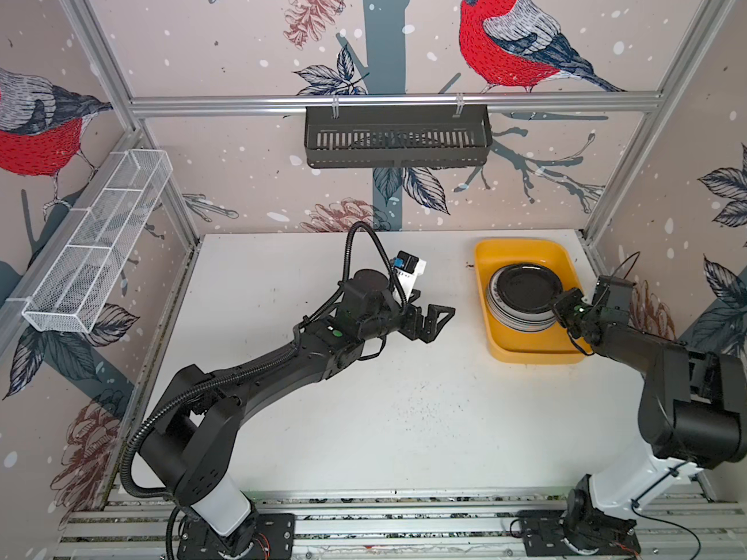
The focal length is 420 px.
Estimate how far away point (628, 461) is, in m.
0.576
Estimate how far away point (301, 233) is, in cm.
124.7
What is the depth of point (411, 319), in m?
0.722
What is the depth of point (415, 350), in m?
0.985
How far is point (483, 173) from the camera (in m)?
1.126
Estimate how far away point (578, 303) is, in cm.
87.4
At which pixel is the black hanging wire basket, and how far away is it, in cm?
(427, 139), 106.8 cm
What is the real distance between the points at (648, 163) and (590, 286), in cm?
33.0
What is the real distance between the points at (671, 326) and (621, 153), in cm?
44.2
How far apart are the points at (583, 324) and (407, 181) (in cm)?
58.8
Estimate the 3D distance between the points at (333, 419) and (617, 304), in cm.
59.7
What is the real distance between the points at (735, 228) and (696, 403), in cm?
44.1
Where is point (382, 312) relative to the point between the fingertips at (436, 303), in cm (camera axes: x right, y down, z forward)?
-10.6, 0.9, -10.0
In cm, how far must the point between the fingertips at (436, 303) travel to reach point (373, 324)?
17.1
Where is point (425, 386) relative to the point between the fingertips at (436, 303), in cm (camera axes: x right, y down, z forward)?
-0.6, 19.4, 12.0
